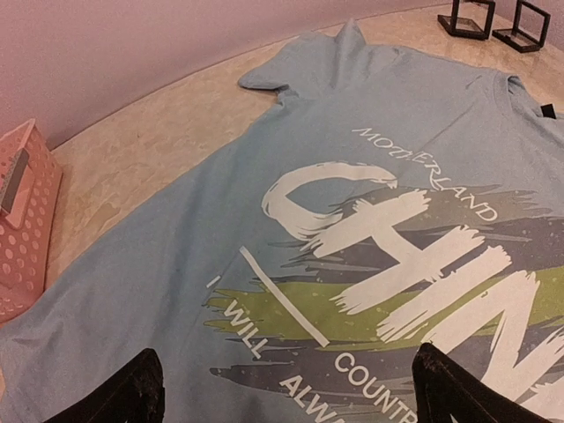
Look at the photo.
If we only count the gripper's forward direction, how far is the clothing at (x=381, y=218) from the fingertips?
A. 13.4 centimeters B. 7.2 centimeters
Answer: A
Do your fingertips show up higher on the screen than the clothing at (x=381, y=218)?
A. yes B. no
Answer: B
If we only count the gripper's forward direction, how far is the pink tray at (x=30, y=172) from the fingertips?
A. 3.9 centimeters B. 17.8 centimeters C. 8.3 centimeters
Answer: B
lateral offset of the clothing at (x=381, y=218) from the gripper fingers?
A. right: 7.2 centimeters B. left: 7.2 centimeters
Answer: A
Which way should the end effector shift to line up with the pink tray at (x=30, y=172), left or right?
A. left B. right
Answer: A
